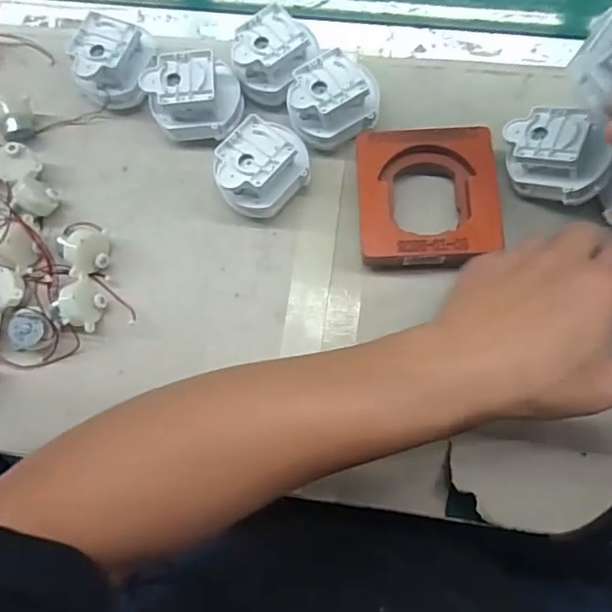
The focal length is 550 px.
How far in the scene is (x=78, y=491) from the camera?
0.796 ft

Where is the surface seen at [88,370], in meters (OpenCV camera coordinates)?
(-0.159, 0.047, 0.405)

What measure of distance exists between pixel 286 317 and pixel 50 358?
6.93 inches

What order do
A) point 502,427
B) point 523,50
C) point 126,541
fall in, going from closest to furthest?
point 126,541
point 502,427
point 523,50

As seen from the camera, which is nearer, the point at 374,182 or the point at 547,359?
the point at 547,359

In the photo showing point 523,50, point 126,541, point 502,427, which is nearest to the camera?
point 126,541

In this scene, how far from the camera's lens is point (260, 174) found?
0.38m

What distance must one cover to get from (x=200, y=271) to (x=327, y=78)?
0.563 feet

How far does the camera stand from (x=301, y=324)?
405mm

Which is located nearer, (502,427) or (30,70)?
(502,427)

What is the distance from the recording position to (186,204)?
1.424 ft

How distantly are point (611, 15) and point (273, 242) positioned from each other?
26.2 cm

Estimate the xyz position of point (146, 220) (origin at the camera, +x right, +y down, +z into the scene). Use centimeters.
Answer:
(-12.6, -6.7, 43.2)

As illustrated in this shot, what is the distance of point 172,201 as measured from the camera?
1.430 feet

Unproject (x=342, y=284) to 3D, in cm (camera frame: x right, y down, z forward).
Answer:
(2.8, -1.6, 40.8)

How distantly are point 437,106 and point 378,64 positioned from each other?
0.06m

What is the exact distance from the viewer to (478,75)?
44.3 centimetres

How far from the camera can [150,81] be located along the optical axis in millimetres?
404

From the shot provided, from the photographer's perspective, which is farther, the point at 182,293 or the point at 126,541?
the point at 182,293

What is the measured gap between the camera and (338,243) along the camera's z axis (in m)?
0.42

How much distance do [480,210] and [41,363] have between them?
0.34 m

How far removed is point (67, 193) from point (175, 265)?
11.4 centimetres

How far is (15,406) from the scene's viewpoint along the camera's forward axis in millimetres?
408
